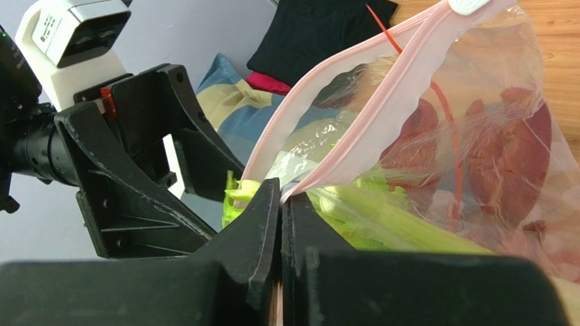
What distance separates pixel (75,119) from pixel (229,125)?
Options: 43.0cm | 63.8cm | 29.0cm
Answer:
43.0cm
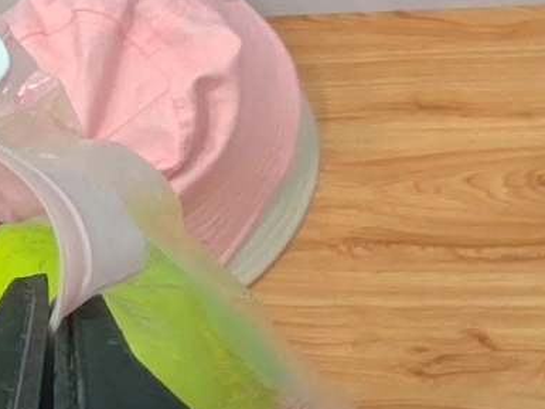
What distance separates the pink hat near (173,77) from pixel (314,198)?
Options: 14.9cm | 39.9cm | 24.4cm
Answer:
14.9cm
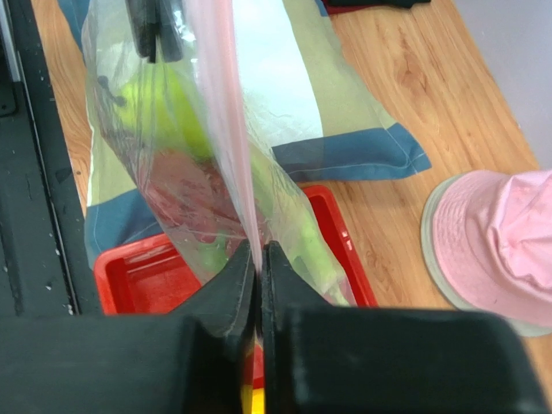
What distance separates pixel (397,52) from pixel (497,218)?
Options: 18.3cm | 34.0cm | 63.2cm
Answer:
34.0cm
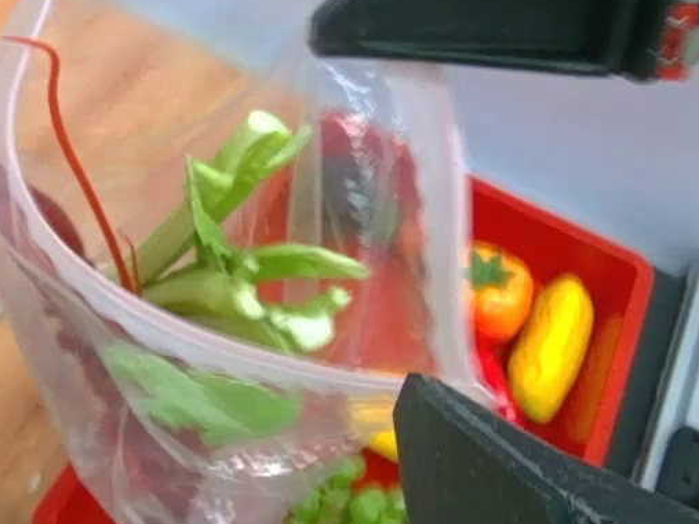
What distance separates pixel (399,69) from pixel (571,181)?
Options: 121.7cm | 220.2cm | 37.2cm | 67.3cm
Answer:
67.3cm
